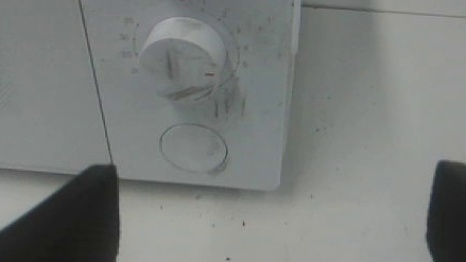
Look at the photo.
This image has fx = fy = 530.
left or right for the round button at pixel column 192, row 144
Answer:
Left
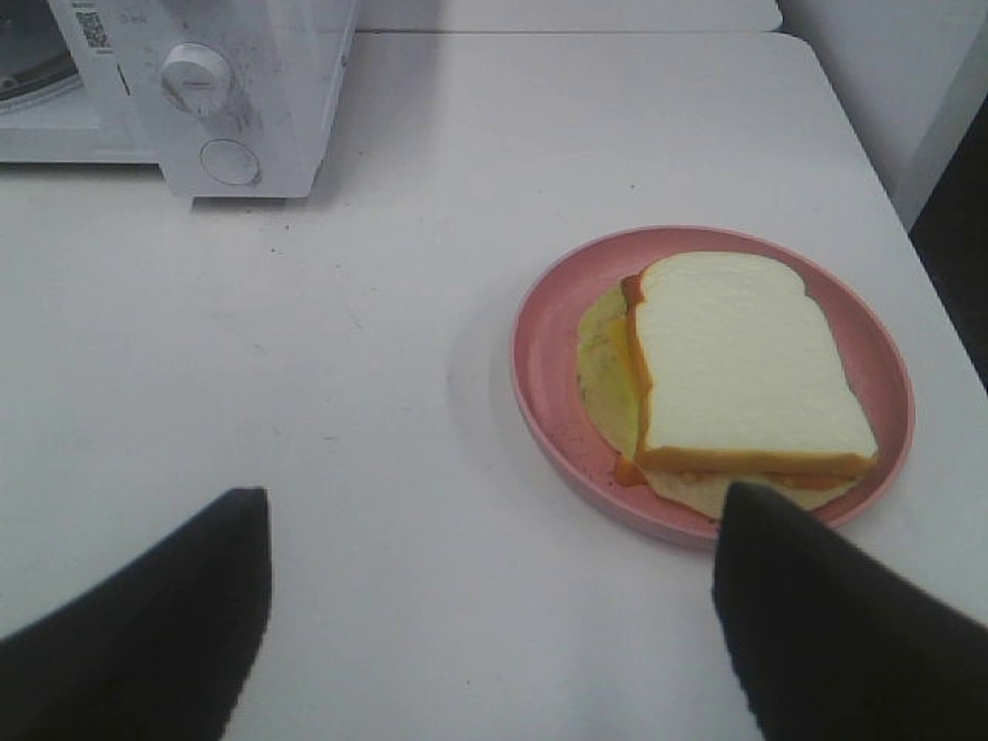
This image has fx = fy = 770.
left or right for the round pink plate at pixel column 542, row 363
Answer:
Right
